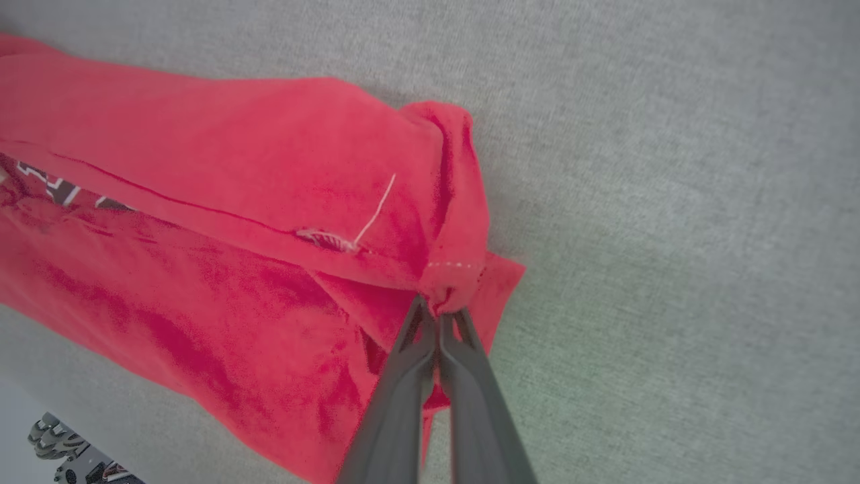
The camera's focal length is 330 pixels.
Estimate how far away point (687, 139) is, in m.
0.129
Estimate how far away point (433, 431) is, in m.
0.143
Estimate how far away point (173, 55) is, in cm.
17.6
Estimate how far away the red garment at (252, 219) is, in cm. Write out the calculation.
Physical span ≈ 16.4 cm
Opposite edges: (226, 425), (271, 80)
Span in the image = √((271 - 226)² + (425 - 80)²) = 348 px
Distance from the camera = focal length · physical span / span in the image = 330 · 16.4 / 348 = 15.6 cm
